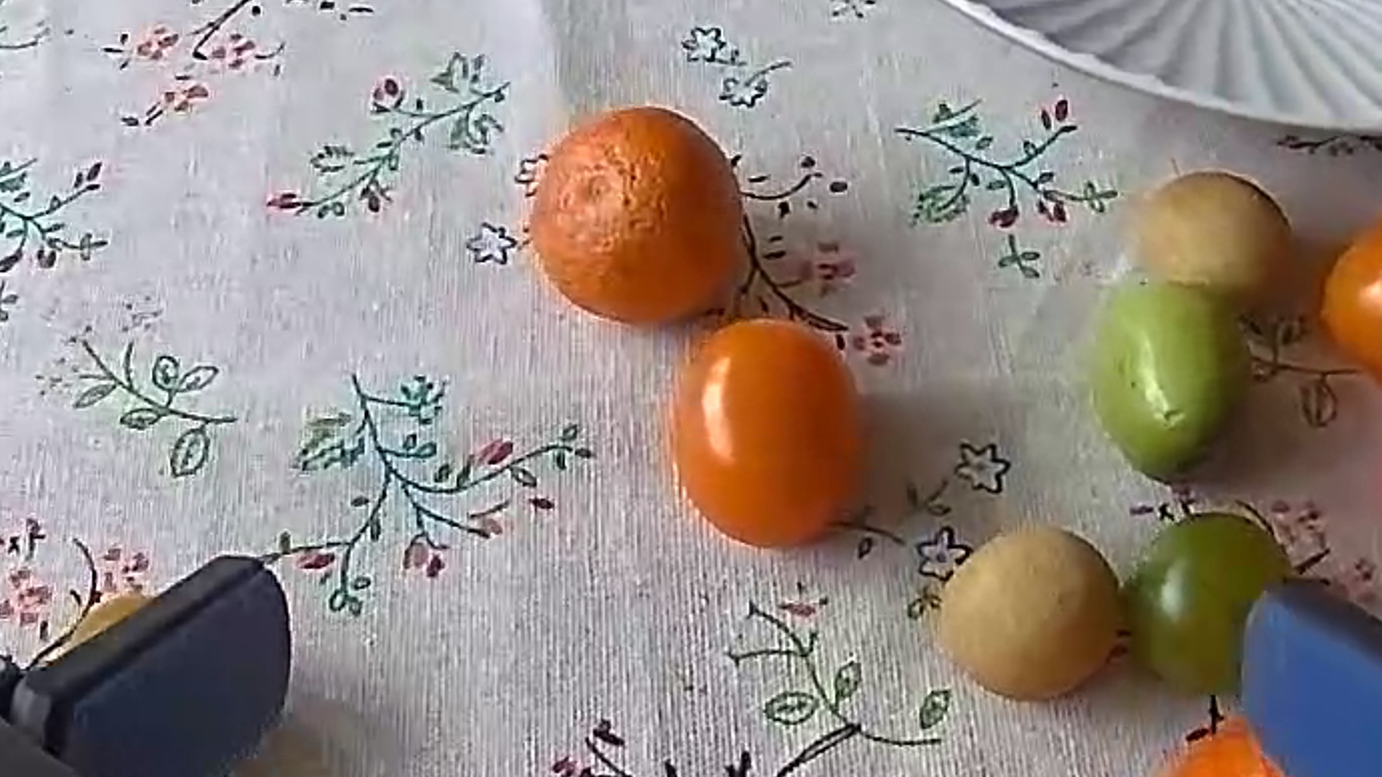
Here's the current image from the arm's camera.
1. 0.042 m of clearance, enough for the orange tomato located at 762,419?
yes
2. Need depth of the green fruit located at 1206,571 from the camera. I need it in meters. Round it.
0.21
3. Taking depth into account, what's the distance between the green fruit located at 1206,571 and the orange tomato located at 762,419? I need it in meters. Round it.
0.07
